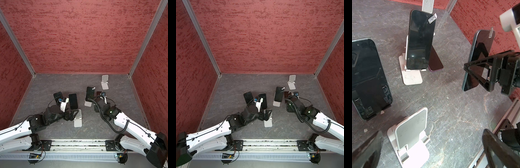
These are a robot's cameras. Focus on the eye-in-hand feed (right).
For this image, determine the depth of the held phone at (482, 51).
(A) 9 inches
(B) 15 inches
A
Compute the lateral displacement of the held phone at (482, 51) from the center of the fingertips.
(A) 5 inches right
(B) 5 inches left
A
